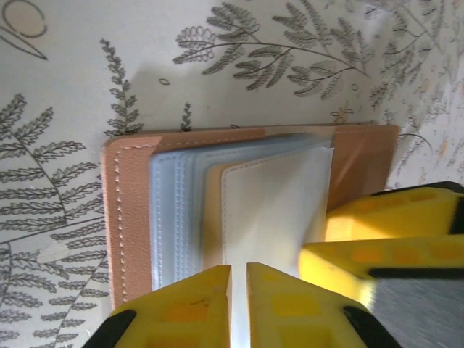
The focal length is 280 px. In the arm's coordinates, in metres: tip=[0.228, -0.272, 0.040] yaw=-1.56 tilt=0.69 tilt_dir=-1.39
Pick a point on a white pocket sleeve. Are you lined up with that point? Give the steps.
White pocket sleeve: pixel (275, 211)
Where the gripper would land, going straight down: (220, 262)
Gap right in the picture ≈ 0.027 m
Gap up in the picture ≈ 0.011 m
Picture right, in the arm's axes = (cos(yaw), sin(yaw)) = (cos(-1.56), sin(-1.56)) = (0.011, -1.000)
Picture up, in the arm's axes = (-sin(yaw), cos(yaw)) = (1.000, 0.011)
Move = gap right × picture right + gap up × picture up = 0.027 × (0.011, -1.000) + 0.011 × (1.000, 0.011) = (0.011, -0.027) m
Goal = tip + move = (0.228, -0.272) + (0.011, -0.027) = (0.239, -0.299) m
Distance to move = √(0.011² + (-0.027)²) = 0.029 m
Lined up (within 0.02 m)? 0.029 ≥ 0.02, so no
